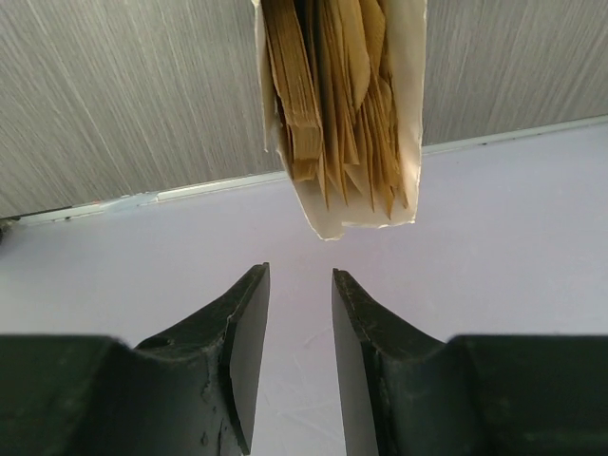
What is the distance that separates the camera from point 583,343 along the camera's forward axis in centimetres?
3.4

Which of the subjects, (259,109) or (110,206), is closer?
(259,109)

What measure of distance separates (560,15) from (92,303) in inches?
17.22

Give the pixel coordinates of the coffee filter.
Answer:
(329, 105)

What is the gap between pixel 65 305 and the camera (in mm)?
313

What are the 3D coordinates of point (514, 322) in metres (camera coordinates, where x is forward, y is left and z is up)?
(0.279, -0.158, -0.072)

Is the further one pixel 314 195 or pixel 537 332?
pixel 537 332

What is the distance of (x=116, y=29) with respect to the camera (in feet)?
0.74

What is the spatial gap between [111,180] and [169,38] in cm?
12.8

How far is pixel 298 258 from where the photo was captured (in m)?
0.33

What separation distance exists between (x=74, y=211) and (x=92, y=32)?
0.20 m

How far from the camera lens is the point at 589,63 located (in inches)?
12.51

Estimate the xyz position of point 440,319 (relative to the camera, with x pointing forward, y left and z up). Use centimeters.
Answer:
(28.4, -10.3, -7.0)

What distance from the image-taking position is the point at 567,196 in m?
0.36

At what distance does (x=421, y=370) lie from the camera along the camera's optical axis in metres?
0.04

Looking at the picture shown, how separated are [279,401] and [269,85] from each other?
0.20 metres

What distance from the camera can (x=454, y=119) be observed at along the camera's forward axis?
0.33 m
